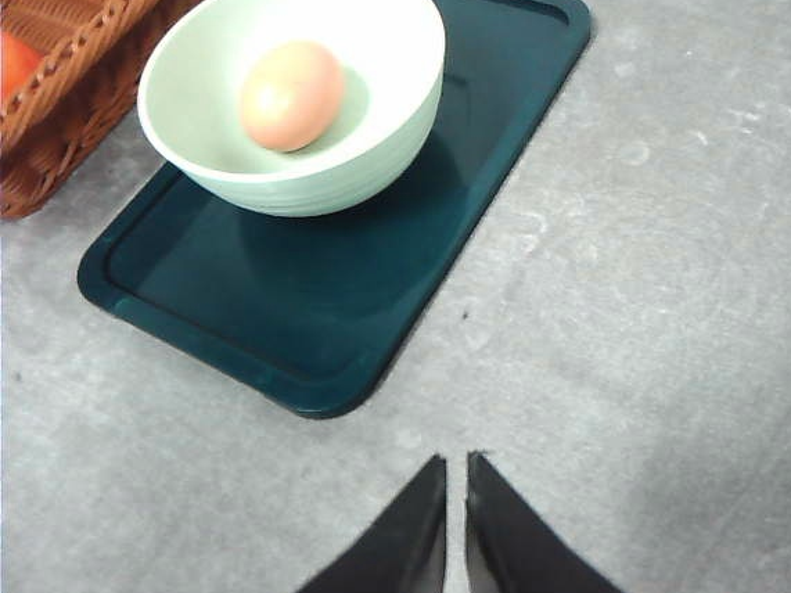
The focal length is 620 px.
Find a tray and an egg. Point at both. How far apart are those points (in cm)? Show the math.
Tray: pixel (299, 308), depth ~ 28.1 cm
Egg: pixel (294, 89), depth ~ 29.3 cm
Offset across the image ~ 10.2 cm
Depth offset = 29.3 - 28.1 = 1.2 cm
Distance = sqrt(offset across the image**2 + depth offset**2) = sqrt(10.2**2 + 1.2**2) = 10.3 cm
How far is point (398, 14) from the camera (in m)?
0.29
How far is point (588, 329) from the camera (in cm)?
26.4
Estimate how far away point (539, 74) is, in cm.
32.4
